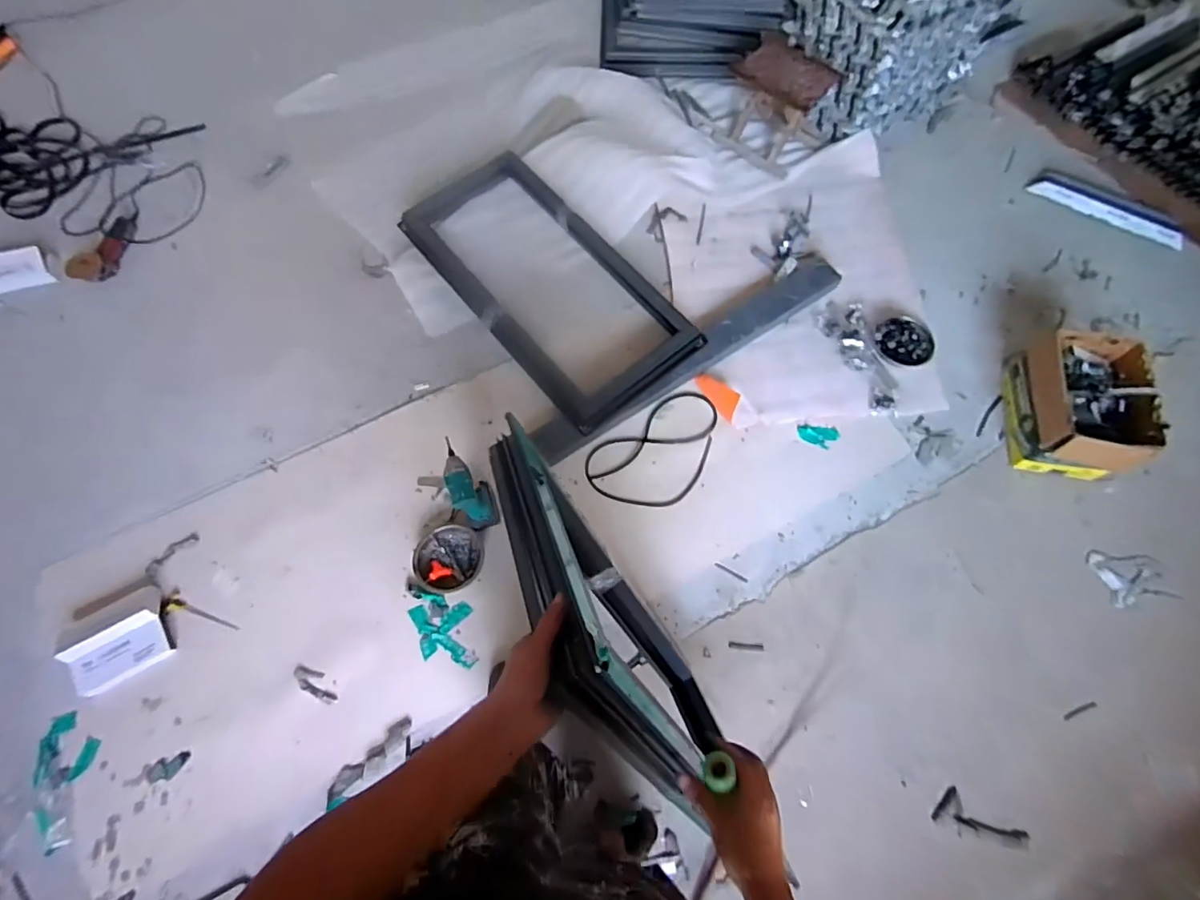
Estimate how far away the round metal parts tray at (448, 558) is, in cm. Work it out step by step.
Endpoints: (411, 557), (483, 557)
Real size ≈ 19.0 cm
Size in the image = 483 - 411 = 72 px
Focal length ≈ 550 px
Depth = focal length · real size / size in the image = 550 · 19.0 / 72 = 145.1 cm
